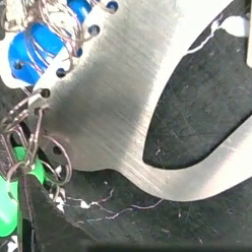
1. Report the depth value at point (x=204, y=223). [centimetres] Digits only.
18.1
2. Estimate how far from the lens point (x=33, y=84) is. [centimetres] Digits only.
17.7
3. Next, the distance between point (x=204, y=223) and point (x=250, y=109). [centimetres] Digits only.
4.7
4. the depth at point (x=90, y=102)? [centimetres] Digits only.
17.3
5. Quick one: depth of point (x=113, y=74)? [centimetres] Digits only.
16.8
